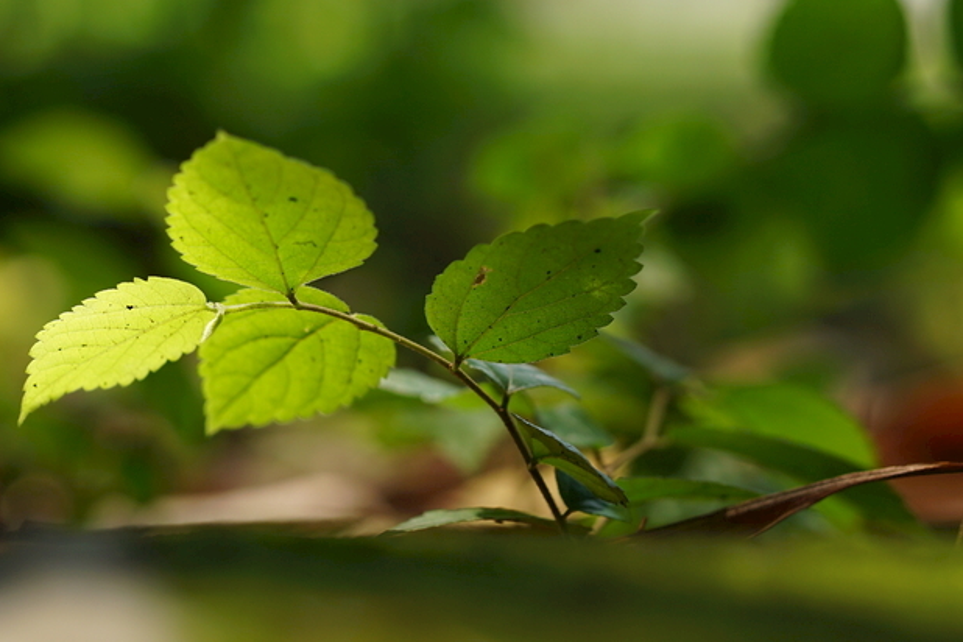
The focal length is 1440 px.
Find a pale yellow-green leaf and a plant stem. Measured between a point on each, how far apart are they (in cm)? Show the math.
Pale yellow-green leaf: pixel (114, 338), depth ≈ 25.6 cm
Plant stem: pixel (455, 371), depth ≈ 26.0 cm
Gap across the image ≈ 6.1 cm
Depth gap = 26.0 − 25.6 = 0.4 cm
Distance = √(gap across the image² + depth gap²) = √(6.1² + 0.4²) = 6.1 cm
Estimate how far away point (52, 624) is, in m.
0.247
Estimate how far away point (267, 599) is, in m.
0.235
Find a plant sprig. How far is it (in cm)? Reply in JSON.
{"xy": [321, 331], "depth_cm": 26.3}
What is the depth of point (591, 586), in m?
0.226
